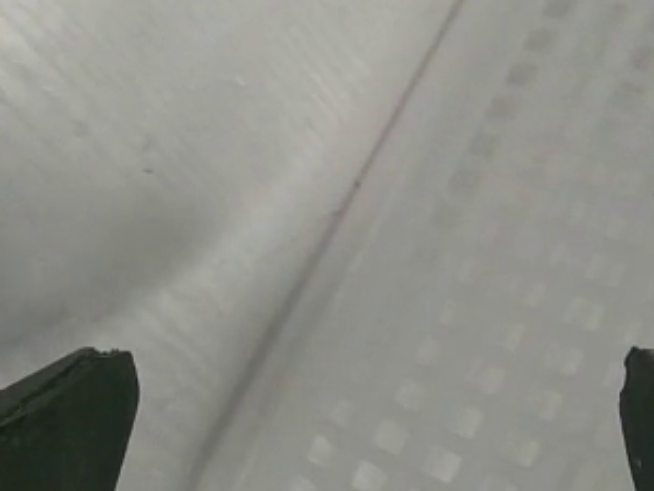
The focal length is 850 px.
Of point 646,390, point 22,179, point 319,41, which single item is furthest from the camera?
point 319,41

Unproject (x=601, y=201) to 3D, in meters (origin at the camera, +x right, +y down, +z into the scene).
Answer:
(0.060, -0.010, 0.183)

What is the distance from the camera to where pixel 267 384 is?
19.6 centimetres

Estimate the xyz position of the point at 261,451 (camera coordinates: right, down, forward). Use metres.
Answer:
(-0.015, 0.047, 0.195)

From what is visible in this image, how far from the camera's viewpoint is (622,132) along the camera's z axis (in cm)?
18.7

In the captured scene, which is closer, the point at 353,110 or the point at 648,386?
the point at 648,386

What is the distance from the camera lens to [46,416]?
0.381 feet

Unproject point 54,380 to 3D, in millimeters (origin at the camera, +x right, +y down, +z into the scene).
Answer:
(-40, 20, 126)

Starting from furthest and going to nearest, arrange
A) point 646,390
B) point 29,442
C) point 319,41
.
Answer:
point 319,41 → point 646,390 → point 29,442

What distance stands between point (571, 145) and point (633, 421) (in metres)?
0.074

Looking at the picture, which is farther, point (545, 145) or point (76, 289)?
point (545, 145)

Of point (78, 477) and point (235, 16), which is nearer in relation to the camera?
point (78, 477)

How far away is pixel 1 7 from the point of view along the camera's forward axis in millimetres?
148

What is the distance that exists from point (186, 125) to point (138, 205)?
0.061 feet

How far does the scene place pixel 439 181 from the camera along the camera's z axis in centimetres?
20.2

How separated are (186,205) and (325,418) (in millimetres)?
57

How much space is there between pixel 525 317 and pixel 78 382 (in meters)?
0.096

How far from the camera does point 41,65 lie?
15.4 cm

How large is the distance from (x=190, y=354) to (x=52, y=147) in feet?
0.172

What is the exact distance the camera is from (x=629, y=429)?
14.1 cm

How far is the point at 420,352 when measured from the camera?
188 millimetres

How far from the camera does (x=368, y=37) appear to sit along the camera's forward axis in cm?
19.4

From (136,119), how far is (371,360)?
0.241 feet
